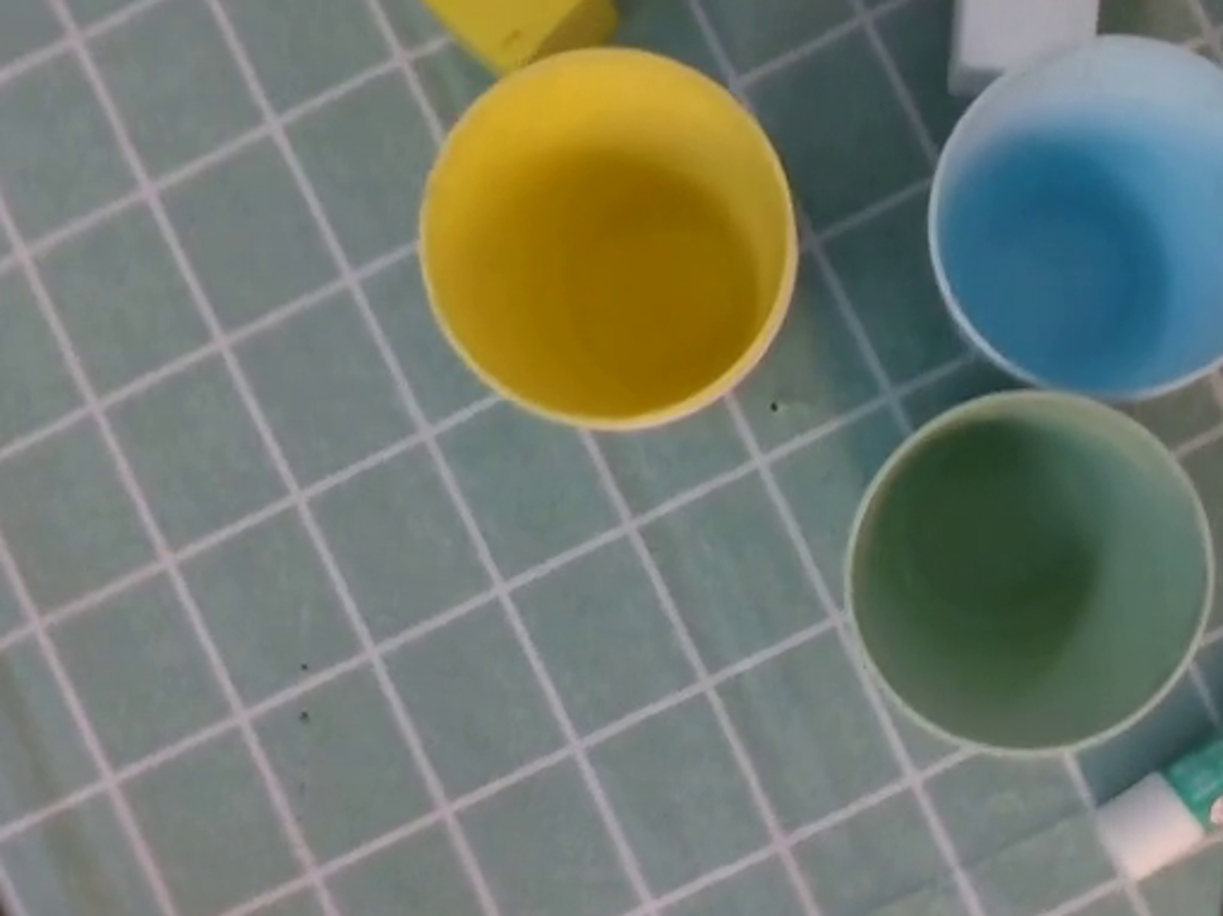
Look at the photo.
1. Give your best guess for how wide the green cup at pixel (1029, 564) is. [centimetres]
About 8.0cm
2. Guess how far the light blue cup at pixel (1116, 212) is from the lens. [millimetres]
About 373mm
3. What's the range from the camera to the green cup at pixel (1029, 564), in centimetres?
About 37.5cm
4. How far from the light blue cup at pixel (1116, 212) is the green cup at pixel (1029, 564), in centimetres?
About 9.3cm
